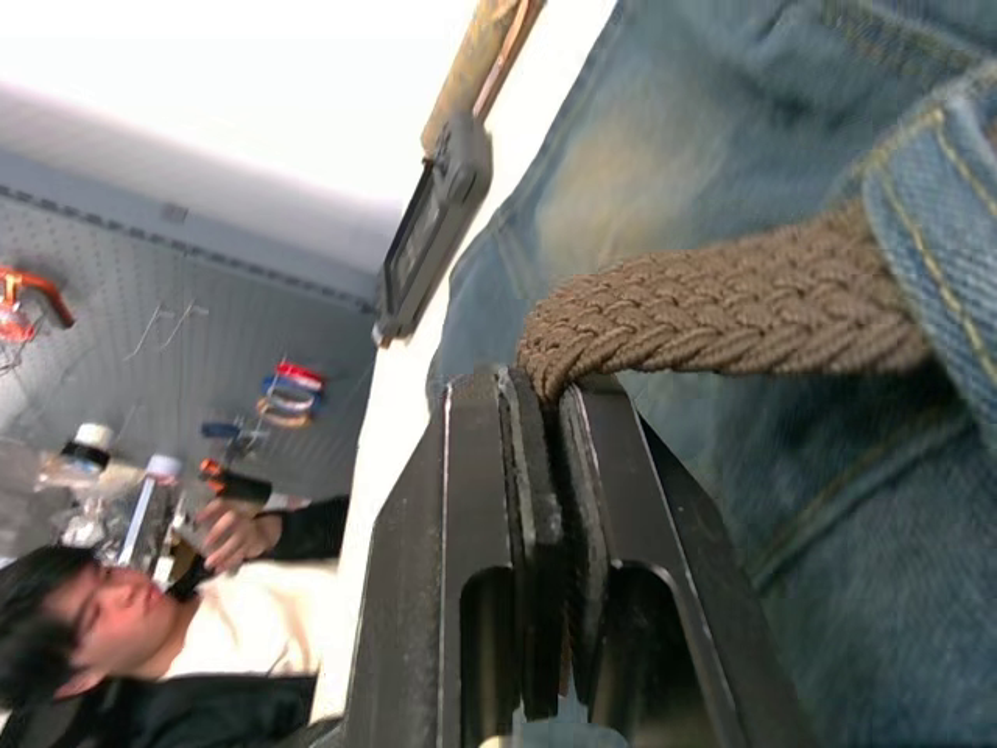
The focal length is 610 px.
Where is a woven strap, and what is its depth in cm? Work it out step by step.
Pixel: (790, 299)
Edge pixels: (530, 375), (894, 282)
Apparent span = √((894 - 530)² + (375 - 282)²) = 376 px
Actual span ≈ 4.3 cm
Depth = focal length × actual span / apparent span = 610 × 4.3 / 376 = 7.0 cm
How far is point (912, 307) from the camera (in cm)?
6.3
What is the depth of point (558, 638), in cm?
6.4
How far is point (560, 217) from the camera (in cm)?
30.9
